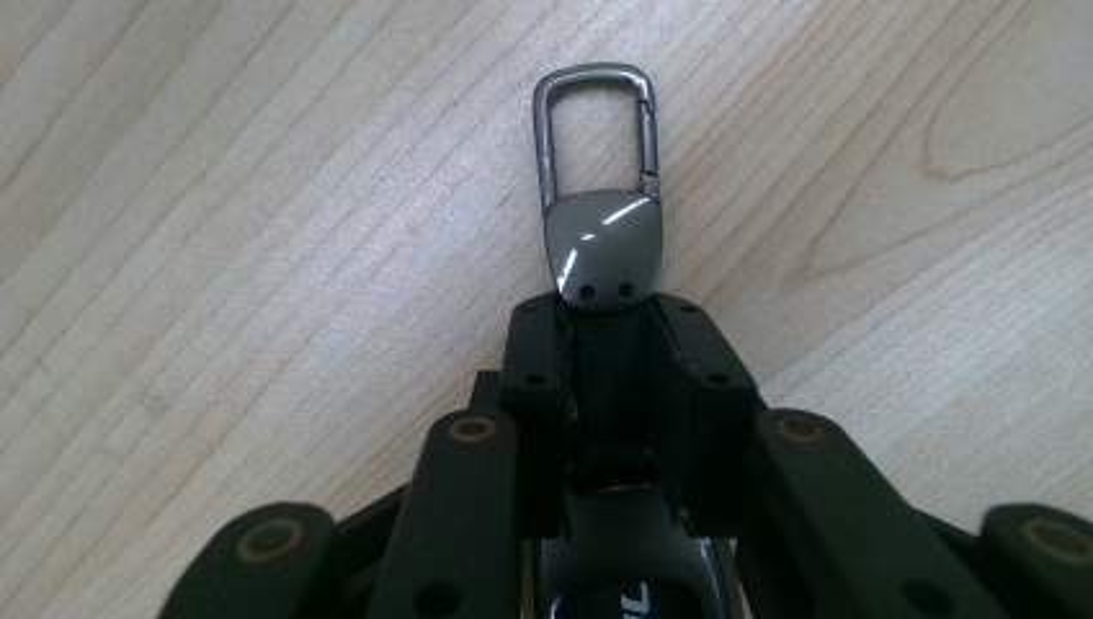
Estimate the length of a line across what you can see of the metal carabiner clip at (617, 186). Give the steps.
True size ≈ 2.1 cm
Opposite edges: (543, 191), (659, 184)
Size in the image = √((659 − 543)² + (191 − 184)²) = 116 px
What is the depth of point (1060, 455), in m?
0.110
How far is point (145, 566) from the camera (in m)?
0.125
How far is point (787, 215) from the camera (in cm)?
10.5
